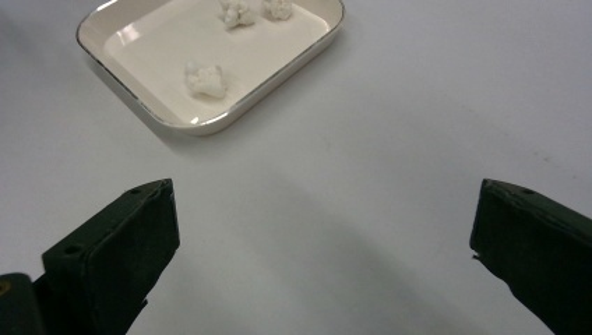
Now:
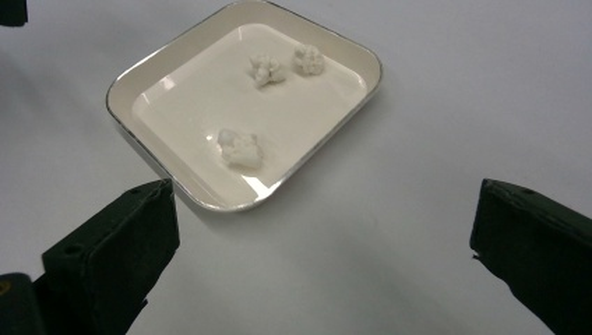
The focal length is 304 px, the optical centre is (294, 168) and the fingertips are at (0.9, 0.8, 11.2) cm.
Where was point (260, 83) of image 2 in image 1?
[229, 25]
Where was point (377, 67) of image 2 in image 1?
[339, 8]
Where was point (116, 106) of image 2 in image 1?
[86, 39]
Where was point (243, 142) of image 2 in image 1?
[207, 72]
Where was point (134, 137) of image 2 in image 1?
[102, 65]
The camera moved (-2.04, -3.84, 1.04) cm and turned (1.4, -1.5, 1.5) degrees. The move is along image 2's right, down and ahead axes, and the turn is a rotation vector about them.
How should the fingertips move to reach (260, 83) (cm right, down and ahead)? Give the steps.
Match in image 1: (229, 25)
Lens distortion: small
Without the rotation = (229, 25) rotated by (-1.4, 1.5, -1.5) degrees = (234, 36)
Parallax in y = 36 - 83 = -47 px
Pixels from centre = 36 - 168 = -132 px
Depth = (focal length * move down - pixels from centre * move ahead) / parallax = (304 * (-3.84) - (-132) * 1.04) / (-47) = (-1167.36 - (-137.28)) / (-47) = -1030.08 / (-47) = 21.9 cm
Right of the camera = (x - centre x) * depth / focal length = (260 - 294) * 21.9 / 304 = -2.4 cm
Down from the camera = (y - centre y) * depth / focal length = (83 - 168) * 21.9 / 304 = -6.1 cm
From the fingertips = (right, down, depth) - fingertips = (-2.4, -6.1, 21.9) - (0.9, 0.8, 11.2) = (-3.3, -6.9, 10.7) cm
Between the fingers? no
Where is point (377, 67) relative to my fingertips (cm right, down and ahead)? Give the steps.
Match in image 1: (339, 8)
Lens distortion: small
Without the rotation = (339, 8) rotated by (-1.4, 1.5, -1.5) degrees = (342, 16)
Parallax in y = 16 - 67 = -51 px
Pixels from centre = 16 - 168 = -152 px
Depth = (focal length * move down - pixels from centre * move ahead) / parallax = (304 * (-3.84) - (-152) * 1.04) / (-51) = (-1167.36 - (-158.08)) / (-51) = -1009.28 / (-51) = 19.8 cm
Right of the camera = (x - centre x) * depth / focal length = (377 - 294) * 19.8 / 304 = 5.4 cm
Down from the camera = (y - centre y) * depth / focal length = (67 - 168) * 19.8 / 304 = -6.6 cm
From the fingertips = (right, down, depth) - fingertips = (5.4, -6.6, 19.8) - (0.9, 0.8, 11.2) = (4.5, -7.4, 8.6) cm
Between the fingers? no
